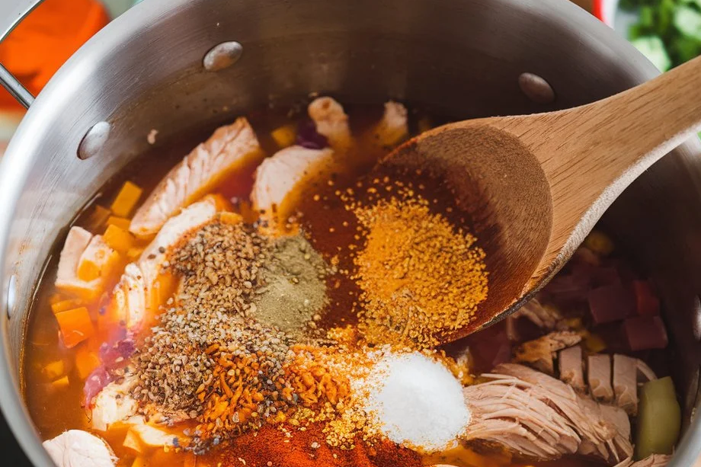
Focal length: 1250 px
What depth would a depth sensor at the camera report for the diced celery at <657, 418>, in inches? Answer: about 17.5 inches
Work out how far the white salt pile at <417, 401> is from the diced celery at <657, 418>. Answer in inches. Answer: about 3.4 inches
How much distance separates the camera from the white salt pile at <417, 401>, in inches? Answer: about 17.3 inches
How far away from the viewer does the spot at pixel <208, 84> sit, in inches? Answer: about 19.2 inches
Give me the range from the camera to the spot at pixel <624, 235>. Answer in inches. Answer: about 19.3 inches
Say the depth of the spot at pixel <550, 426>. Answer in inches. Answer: about 17.5 inches
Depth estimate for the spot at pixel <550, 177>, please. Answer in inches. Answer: about 16.8 inches
